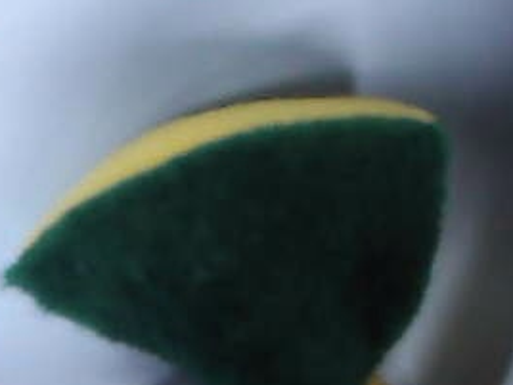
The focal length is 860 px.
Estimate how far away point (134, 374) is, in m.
0.205
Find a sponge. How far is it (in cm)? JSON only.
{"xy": [253, 244], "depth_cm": 13.4}
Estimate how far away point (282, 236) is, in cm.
13.4
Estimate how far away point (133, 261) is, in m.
0.140
